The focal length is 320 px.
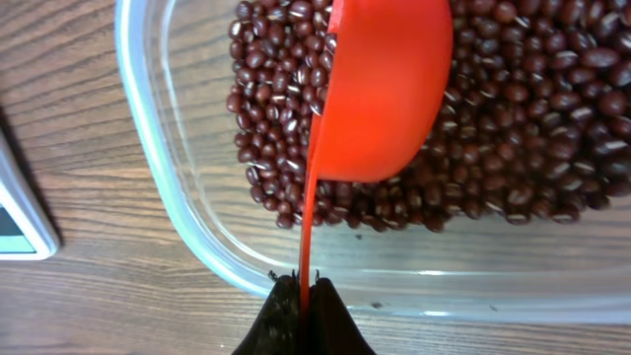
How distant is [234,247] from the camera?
20.0 centimetres

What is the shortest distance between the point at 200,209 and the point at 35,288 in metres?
0.205

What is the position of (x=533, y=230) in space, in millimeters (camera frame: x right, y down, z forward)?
(103, 25, 148)

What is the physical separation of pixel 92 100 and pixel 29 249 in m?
0.132

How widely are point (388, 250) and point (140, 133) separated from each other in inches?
5.19

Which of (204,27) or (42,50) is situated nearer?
(204,27)

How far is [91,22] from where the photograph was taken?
17.2 centimetres

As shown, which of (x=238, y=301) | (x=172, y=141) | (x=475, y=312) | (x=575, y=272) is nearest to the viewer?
(x=475, y=312)

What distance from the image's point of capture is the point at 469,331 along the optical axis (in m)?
0.177

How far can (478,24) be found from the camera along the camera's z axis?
10.8 centimetres

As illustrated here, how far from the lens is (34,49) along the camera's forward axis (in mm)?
188

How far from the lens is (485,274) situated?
16.2 cm

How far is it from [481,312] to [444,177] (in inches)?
1.82

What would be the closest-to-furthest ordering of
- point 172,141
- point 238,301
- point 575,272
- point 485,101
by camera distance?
point 485,101 < point 575,272 < point 172,141 < point 238,301

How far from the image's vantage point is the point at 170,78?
17.1 centimetres

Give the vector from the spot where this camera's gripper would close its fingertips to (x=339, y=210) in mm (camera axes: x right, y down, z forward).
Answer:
(10, -22, 27)

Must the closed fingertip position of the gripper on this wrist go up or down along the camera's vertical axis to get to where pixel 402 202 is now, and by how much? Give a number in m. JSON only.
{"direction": "up", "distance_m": 0.025}

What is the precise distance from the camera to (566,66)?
100 mm

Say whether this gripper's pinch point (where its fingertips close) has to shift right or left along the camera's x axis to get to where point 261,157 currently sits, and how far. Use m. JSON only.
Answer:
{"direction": "left", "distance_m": 0.020}

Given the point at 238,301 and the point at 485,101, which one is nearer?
the point at 485,101

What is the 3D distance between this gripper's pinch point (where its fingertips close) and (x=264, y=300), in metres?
0.127

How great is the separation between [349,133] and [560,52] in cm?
7.3

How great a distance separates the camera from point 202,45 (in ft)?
0.524

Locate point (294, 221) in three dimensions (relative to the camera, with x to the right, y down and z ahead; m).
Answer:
(-0.007, 0.018, 0.128)

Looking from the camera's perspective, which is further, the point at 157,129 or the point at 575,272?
the point at 575,272

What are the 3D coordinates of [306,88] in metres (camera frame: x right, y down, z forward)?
(-0.002, -0.032, 0.118)

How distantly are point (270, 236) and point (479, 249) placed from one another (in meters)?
0.113
